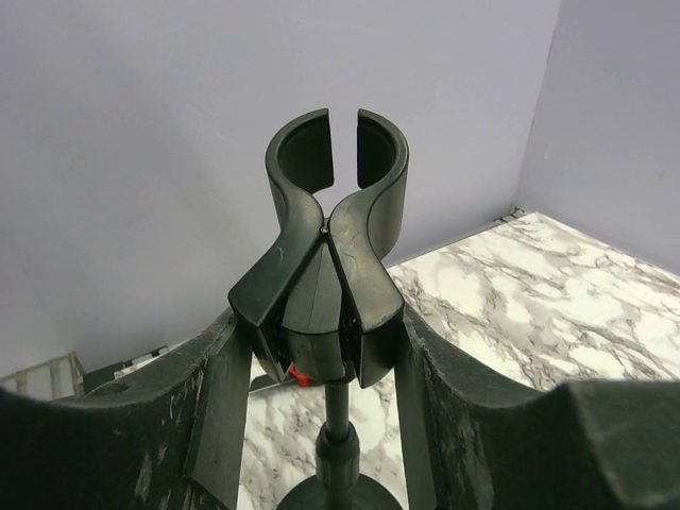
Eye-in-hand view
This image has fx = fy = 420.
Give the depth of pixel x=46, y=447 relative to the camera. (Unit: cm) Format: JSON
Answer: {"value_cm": 3.1}
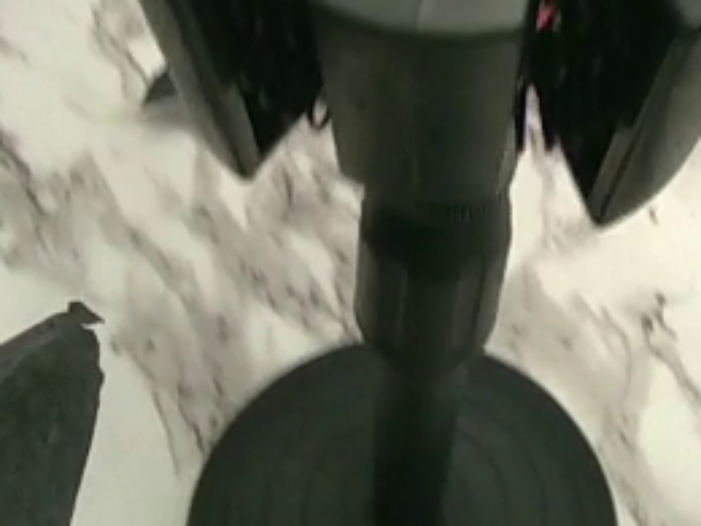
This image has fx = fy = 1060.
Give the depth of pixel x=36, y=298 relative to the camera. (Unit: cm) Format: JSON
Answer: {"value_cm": 32.2}
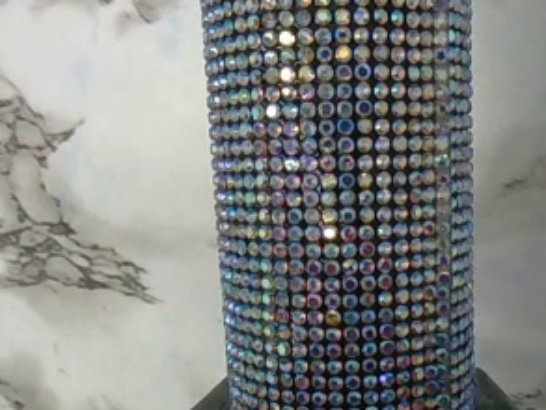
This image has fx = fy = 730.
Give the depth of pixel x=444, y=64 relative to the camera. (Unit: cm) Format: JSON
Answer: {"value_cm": 9.6}
